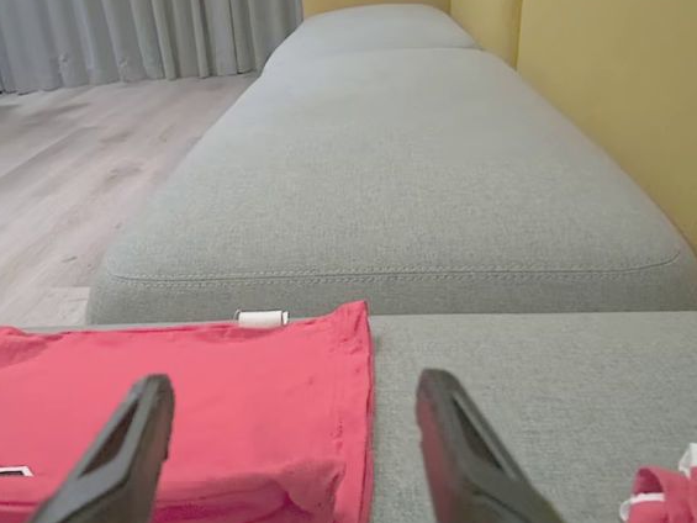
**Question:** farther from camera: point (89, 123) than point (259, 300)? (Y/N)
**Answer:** Y

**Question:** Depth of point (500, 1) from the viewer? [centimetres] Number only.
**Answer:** 153.8

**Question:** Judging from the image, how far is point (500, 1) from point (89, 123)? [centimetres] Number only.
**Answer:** 185.1

